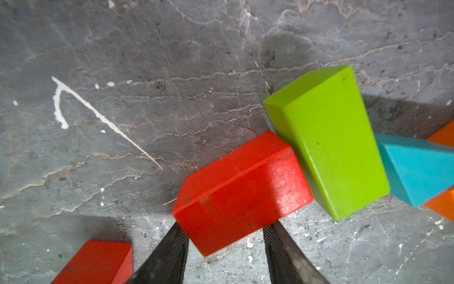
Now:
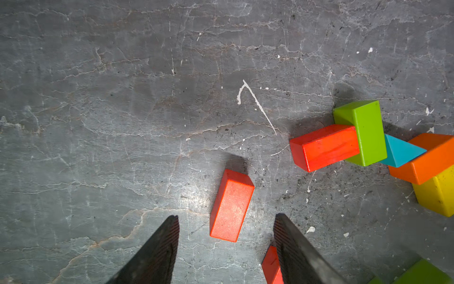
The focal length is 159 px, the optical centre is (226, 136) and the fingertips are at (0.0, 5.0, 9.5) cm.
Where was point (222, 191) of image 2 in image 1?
out of view
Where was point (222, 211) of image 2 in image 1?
out of view
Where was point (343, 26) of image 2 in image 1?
out of view
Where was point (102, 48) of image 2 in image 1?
out of view
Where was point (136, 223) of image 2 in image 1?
out of view
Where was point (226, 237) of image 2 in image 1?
out of view
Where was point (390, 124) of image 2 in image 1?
[402, 102]
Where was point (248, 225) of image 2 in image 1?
out of view
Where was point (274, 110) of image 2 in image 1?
[142, 125]
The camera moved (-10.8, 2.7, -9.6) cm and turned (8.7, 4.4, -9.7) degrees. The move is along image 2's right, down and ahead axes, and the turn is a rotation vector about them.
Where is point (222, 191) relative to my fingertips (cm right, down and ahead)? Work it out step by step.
Match in image 1: out of view, so can't triangulate
Depth: about 16.1 cm
Right of the camera: about -0.4 cm
Down from the camera: about 5.2 cm
From the fingertips = (right, down, depth) - fingertips = (-0.4, 5.2, 16.1) - (0.0, 5.0, 9.5) = (-0.4, 0.2, 6.6) cm
Between the fingers? no
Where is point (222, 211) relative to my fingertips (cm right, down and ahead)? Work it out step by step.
Match in image 1: out of view, so can't triangulate
Depth: about 15.9 cm
Right of the camera: about -0.4 cm
Down from the camera: about 7.0 cm
From the fingertips = (right, down, depth) - fingertips = (-0.4, 7.0, 15.9) - (0.0, 5.0, 9.5) = (-0.4, 2.0, 6.4) cm
Between the fingers? no
